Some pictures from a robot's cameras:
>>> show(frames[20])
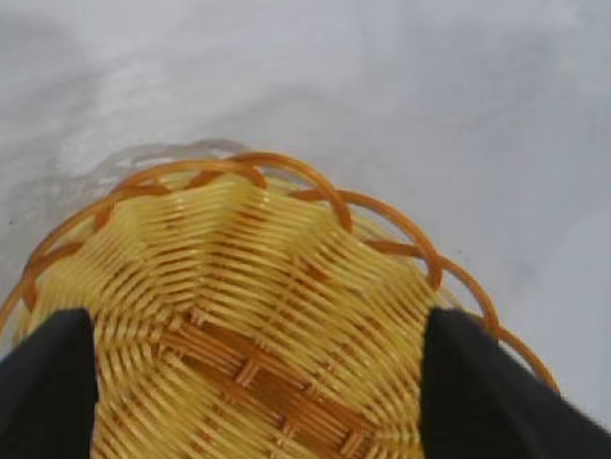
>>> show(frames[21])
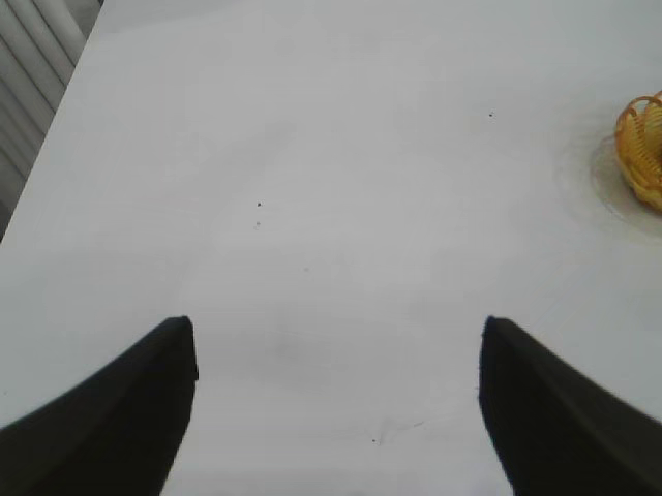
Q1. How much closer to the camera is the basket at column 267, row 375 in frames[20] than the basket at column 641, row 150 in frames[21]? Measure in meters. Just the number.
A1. 0.190

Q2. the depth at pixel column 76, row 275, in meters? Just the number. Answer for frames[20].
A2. 0.209

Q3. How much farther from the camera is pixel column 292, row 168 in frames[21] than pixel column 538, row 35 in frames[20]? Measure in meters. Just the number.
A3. 0.202

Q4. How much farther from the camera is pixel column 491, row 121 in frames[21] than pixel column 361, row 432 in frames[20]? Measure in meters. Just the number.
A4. 0.245

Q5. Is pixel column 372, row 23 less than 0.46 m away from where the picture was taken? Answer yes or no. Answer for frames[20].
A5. yes

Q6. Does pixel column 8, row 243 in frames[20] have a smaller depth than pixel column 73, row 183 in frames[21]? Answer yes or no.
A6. yes

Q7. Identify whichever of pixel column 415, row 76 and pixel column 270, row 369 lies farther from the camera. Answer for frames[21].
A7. pixel column 415, row 76

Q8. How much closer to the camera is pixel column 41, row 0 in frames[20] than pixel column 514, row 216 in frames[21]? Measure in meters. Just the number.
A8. 0.195

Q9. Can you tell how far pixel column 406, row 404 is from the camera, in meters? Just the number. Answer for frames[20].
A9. 0.235

